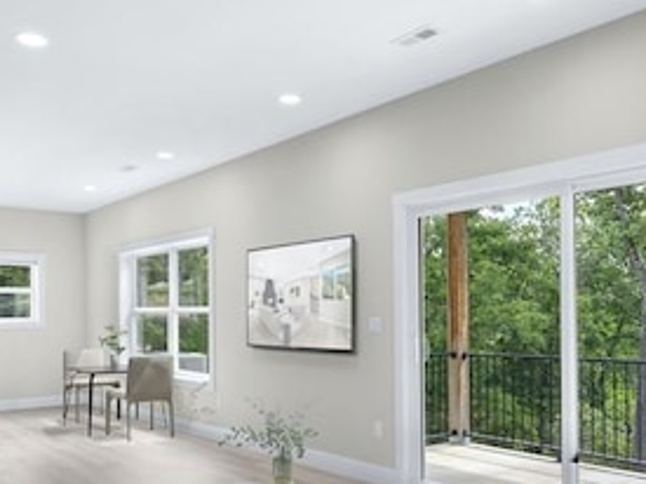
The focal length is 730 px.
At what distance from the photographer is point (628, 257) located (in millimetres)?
3882

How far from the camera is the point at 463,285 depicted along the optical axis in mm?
5044

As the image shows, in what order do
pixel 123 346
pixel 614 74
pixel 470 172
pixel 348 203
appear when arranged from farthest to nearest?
1. pixel 123 346
2. pixel 348 203
3. pixel 470 172
4. pixel 614 74

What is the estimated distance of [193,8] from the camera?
12.0ft

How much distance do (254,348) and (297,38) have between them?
3.20 metres

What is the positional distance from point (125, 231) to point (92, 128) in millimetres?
3308

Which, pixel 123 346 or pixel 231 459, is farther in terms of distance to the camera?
pixel 123 346

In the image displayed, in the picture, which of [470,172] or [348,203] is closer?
[470,172]

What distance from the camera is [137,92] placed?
497 cm

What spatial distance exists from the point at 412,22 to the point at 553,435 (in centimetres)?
279

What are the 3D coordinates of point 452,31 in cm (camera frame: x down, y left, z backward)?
(-110, -69, -396)

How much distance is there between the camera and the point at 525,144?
13.9 ft

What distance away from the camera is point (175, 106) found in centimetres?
529

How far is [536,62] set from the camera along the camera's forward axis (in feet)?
13.8

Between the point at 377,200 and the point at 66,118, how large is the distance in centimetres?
240

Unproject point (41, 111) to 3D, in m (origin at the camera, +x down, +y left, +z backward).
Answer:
(-0.91, 2.01, -5.39)

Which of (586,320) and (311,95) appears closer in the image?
(586,320)

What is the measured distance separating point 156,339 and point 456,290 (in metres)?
4.55

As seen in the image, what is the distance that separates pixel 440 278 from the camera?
504 cm

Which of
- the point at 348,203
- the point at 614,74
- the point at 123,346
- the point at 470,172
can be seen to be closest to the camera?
the point at 614,74

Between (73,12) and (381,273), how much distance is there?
8.43 feet

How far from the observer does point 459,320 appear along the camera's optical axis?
5149mm

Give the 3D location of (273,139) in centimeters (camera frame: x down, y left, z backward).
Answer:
(-84, 41, -625)
